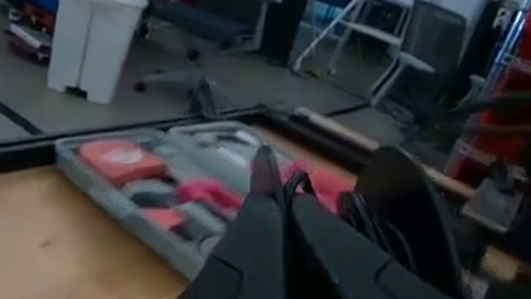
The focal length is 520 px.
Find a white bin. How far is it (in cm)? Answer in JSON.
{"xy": [102, 5], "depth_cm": 254.7}
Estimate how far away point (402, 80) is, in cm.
328.5
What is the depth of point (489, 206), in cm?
61.3
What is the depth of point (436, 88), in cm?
313.1
